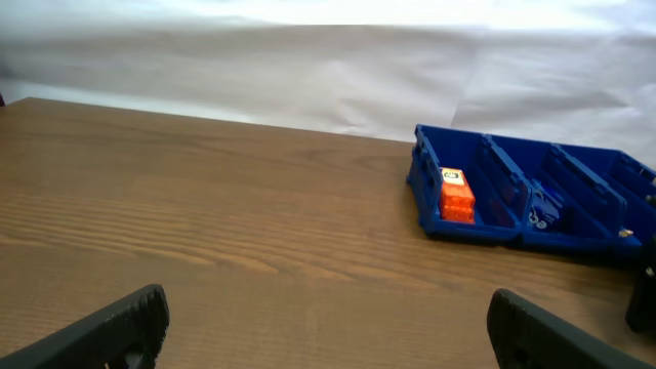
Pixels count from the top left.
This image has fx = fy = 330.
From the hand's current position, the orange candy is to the right.
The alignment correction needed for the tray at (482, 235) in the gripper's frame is 0.165 m to the right and 0.141 m down.
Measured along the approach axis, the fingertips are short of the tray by 0.247 m.
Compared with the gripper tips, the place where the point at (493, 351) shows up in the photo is lower.
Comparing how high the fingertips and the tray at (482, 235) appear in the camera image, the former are lower.
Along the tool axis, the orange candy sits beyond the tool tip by 0.287 m.
